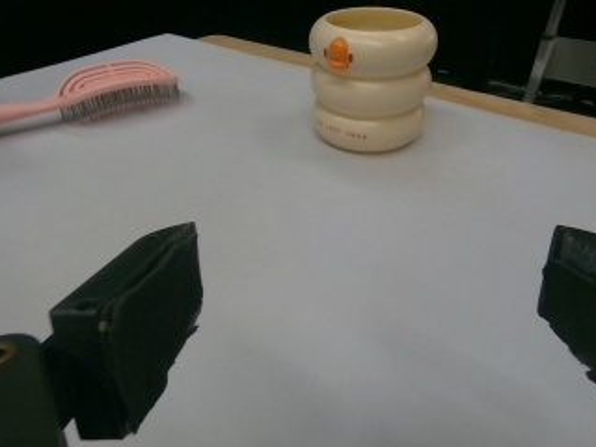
Question: I'd like the distance from the camera to point (x=73, y=267).
A: 0.258 meters
B: 0.496 meters
Answer: A

Question: Tell me how far into the scene point (x=475, y=138) sits, measured from the camera.
A: 0.654 meters
B: 0.359 meters
Answer: B

Question: I need to know which is nearer the camera, point (x=218, y=421) or point (x=505, y=69).
A: point (x=505, y=69)
B: point (x=218, y=421)
Answer: B

Question: Checking: how far is point (x=196, y=410) from my camera right now?
A: 0.493 meters
B: 0.299 meters
C: 0.182 meters
Answer: C

Question: Farther one, point (x=177, y=190) or point (x=202, y=408)?
A: point (x=177, y=190)
B: point (x=202, y=408)
Answer: A

Question: Estimate the distance that separates point (x=196, y=410) and point (x=475, y=138).
A: 0.169 meters
B: 0.316 meters
Answer: B

